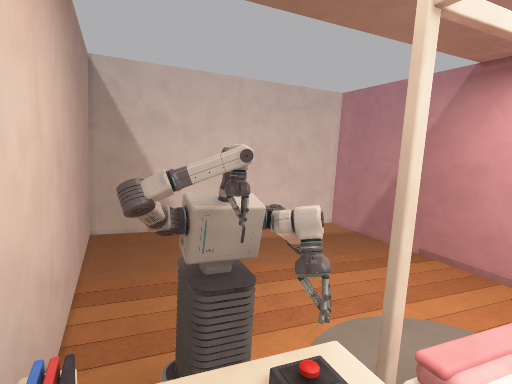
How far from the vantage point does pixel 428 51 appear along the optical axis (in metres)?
1.200

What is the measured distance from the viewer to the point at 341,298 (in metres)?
3.189

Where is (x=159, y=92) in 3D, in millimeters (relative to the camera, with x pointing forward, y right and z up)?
(5032, -1535, 1582)

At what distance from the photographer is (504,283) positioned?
12.360 ft

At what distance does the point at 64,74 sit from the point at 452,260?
4.943 meters

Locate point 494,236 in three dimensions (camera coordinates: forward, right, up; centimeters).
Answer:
(388.1, 292.5, -54.6)

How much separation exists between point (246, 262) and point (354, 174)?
3.149 m

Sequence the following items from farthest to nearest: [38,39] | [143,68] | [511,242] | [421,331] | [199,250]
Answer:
1. [143,68]
2. [511,242]
3. [421,331]
4. [38,39]
5. [199,250]

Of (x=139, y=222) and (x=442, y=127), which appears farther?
(x=139, y=222)

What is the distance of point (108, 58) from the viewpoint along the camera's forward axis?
15.356 ft

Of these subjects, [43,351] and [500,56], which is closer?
[43,351]

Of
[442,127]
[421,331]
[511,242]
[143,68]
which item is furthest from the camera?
[143,68]

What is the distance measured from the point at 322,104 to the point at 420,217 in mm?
2845

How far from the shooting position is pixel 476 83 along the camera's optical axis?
406.9cm

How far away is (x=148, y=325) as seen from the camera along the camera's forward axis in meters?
2.522

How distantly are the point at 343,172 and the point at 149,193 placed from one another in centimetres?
587.2

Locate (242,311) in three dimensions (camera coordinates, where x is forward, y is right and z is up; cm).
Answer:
(141.1, -6.0, -53.3)

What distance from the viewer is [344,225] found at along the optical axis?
252.24 inches

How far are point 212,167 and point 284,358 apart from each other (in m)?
0.672

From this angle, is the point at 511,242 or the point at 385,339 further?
the point at 511,242

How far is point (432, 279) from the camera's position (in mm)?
3836

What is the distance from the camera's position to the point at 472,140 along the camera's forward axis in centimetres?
411.6

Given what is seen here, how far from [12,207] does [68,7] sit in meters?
2.274
